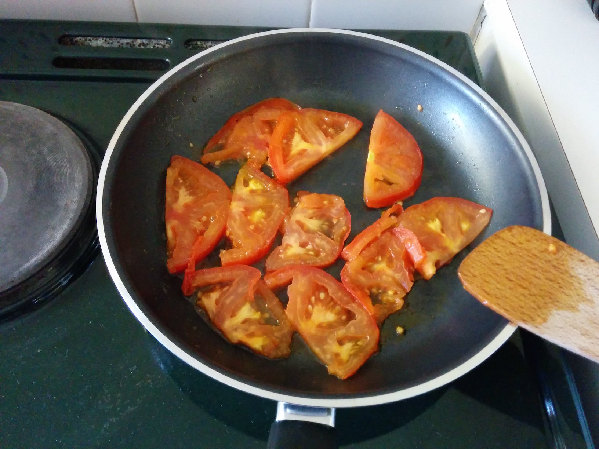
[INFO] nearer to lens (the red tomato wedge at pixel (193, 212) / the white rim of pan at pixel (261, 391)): white rim of pan
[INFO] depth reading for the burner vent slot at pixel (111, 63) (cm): 42
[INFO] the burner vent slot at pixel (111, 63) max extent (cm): 9
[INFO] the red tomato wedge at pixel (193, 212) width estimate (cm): 4
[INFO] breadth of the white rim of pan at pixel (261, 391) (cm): 24
